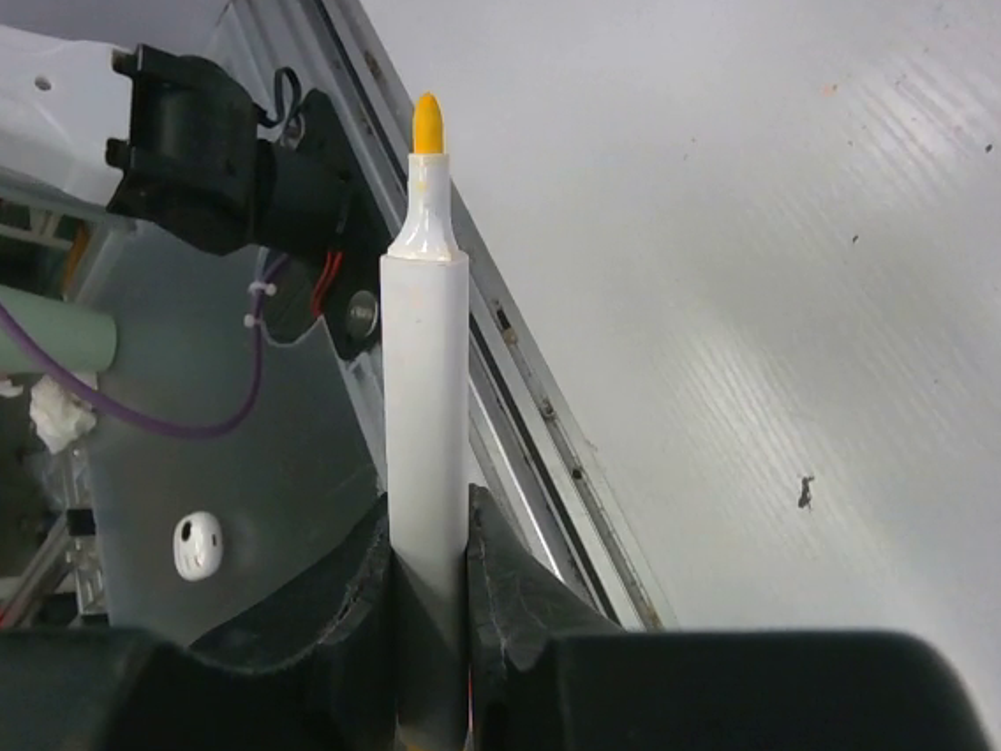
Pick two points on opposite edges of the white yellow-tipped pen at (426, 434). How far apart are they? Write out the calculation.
Real size ≈ 1.2 cm
Edge pixels: (386, 434), (467, 434)
Apparent size = 467 - 386 = 81 px
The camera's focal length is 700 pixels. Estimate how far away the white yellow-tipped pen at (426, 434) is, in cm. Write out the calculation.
Distance from the camera = focal length × real size / apparent size = 700 × 1.2 / 81 = 10.4 cm
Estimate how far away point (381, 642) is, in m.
0.09
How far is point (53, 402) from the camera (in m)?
0.70
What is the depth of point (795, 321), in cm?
25.2
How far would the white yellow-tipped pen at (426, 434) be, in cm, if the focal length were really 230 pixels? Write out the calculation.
Distance from the camera = focal length × real size / apparent size = 230 × 1.2 / 81 = 3.4 cm
